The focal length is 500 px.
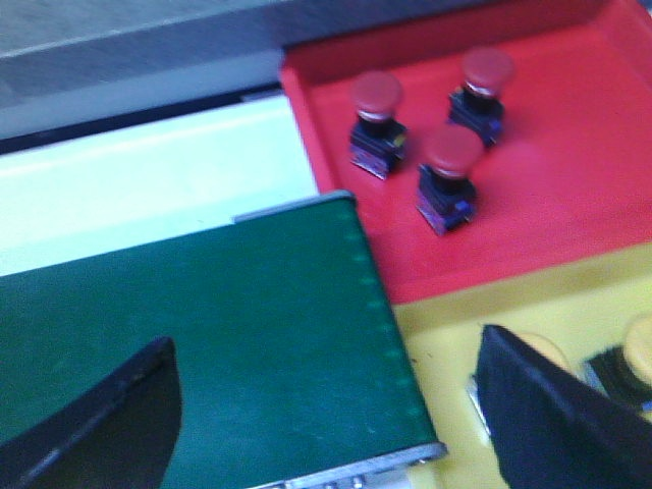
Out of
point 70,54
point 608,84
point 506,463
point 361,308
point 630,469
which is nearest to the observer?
point 630,469

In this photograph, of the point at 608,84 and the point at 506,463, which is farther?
the point at 608,84

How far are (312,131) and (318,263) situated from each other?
144 mm

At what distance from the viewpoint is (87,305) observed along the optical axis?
0.287 meters

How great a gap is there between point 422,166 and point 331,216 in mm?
90

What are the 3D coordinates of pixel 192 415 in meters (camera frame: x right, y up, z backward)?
(-0.066, -0.092, -0.254)

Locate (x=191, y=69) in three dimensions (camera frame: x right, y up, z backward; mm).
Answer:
(-112, 139, -429)

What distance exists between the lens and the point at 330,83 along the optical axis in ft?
1.517

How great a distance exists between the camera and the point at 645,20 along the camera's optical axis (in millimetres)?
437

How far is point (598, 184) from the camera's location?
1.279 ft

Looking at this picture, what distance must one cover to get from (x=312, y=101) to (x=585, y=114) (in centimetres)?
23.3

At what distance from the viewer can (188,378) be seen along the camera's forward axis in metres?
0.264

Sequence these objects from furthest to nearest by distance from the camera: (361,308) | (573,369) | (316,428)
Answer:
(573,369) > (361,308) > (316,428)

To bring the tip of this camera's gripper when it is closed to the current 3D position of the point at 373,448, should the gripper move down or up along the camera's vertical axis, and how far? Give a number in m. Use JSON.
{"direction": "down", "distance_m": 0.071}

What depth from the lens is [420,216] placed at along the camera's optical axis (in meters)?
0.385

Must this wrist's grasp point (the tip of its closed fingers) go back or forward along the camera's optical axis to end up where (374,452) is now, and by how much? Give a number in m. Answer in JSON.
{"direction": "forward", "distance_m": 0.125}

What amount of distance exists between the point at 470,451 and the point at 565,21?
1.291ft

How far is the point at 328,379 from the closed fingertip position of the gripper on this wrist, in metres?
0.150

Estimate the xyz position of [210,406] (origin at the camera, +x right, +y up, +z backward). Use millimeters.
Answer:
(-57, -88, -256)

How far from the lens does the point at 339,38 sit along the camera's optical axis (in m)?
0.426

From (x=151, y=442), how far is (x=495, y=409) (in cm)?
6.9

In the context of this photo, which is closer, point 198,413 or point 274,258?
point 198,413

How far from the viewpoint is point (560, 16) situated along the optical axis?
1.524ft

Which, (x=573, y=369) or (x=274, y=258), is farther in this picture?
(x=573, y=369)

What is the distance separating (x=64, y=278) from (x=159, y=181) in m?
0.145

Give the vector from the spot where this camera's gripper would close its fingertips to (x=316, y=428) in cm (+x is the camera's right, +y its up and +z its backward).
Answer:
(-0.6, -6.4, -13.2)

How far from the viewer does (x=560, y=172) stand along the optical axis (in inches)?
15.69
